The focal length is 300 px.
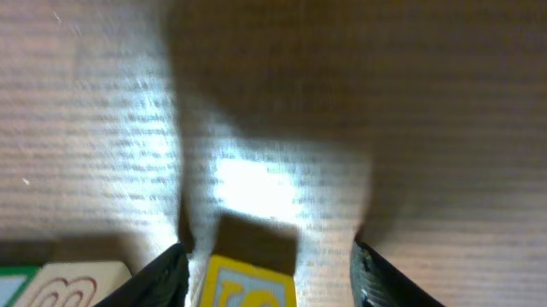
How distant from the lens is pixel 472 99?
2.80 inches

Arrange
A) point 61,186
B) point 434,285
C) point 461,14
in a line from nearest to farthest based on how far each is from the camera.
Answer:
point 461,14, point 61,186, point 434,285

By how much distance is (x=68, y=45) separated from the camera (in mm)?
65

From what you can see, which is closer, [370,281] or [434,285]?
[370,281]

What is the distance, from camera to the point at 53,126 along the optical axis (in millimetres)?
75

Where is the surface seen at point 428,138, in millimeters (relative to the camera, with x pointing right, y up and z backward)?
(38, 4, -76)

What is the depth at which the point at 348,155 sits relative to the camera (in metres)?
0.079

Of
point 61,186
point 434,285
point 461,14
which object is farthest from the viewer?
point 434,285

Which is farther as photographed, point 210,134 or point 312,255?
point 312,255

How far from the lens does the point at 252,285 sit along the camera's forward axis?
3.69 inches

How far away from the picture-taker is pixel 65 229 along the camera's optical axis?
9.3 centimetres

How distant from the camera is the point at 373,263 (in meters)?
0.078

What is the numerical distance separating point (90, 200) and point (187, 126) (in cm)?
4.0

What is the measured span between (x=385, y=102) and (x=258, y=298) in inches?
2.62

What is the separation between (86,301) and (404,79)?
0.107 metres

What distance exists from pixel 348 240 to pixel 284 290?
2.6 centimetres

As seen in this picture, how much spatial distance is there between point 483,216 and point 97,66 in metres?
0.110

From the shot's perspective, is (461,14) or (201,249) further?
(201,249)

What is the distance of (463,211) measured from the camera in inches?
3.48

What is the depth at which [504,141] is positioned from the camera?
0.252 feet

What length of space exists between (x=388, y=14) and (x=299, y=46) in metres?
0.019

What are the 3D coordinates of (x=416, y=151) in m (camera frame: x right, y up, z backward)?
(0.036, 0.001, -0.078)

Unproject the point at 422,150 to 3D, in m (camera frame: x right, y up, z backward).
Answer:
(0.038, 0.001, -0.078)
